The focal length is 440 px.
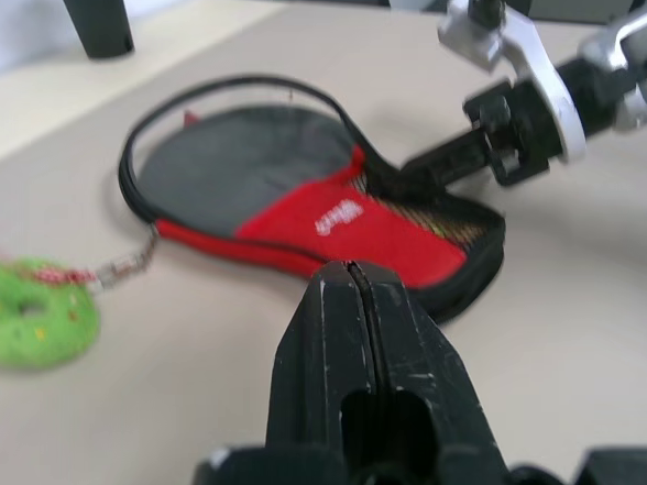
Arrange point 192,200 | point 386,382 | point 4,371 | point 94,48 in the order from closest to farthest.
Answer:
point 386,382 → point 4,371 → point 192,200 → point 94,48

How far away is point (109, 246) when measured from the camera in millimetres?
278

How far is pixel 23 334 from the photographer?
0.213 metres

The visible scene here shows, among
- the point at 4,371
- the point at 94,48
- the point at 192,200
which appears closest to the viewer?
the point at 4,371

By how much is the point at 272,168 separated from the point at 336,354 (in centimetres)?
26.8

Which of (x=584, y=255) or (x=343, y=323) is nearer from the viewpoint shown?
(x=343, y=323)

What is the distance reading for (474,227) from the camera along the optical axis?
0.261m

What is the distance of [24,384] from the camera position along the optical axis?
20.8cm

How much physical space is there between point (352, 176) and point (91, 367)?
19.7cm

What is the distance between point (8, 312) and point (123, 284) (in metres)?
0.059

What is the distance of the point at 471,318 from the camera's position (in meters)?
0.238

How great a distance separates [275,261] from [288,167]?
95mm

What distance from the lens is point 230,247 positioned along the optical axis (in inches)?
10.09

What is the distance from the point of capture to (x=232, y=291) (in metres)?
0.251

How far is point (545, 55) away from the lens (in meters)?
0.228

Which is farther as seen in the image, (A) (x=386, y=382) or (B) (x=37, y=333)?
(B) (x=37, y=333)

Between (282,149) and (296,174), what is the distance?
0.038m

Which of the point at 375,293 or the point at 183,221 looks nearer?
the point at 375,293

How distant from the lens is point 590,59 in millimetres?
224

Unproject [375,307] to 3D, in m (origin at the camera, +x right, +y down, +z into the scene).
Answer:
(0.009, 0.011, 0.072)

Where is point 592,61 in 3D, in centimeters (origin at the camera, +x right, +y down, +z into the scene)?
(13.9, -9.4, 22.4)

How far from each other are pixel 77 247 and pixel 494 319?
0.259m

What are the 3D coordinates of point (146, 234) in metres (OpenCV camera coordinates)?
(-0.117, -0.005, 0.286)
